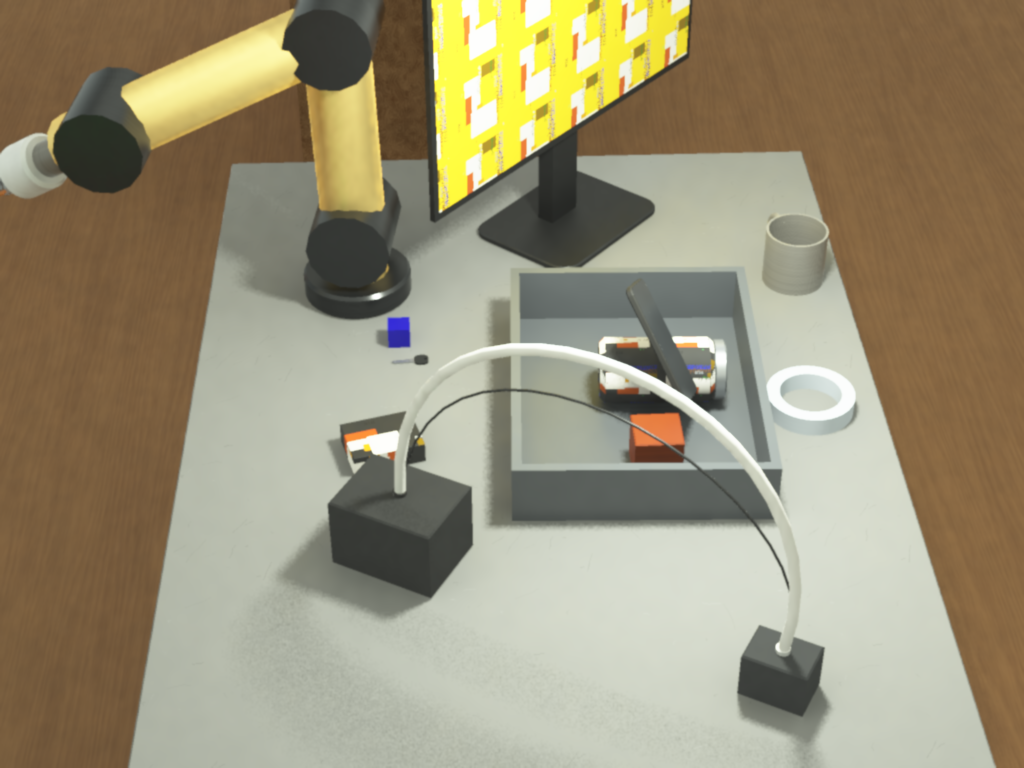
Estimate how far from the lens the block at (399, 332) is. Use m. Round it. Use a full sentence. The camera is separated from the block at (399, 332) by 2.3 m.
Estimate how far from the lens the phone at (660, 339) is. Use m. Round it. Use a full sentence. The camera is separated from the phone at (660, 339) by 2.1 m.
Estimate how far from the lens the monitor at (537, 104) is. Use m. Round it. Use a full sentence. The camera is separated from the monitor at (537, 104) by 2.4 m.
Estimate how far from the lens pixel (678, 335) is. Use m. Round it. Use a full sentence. The camera is separated from pixel (678, 335) by 2.3 m.
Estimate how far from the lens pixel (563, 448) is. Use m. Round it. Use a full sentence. The camera is separated from pixel (563, 448) by 2.1 m.
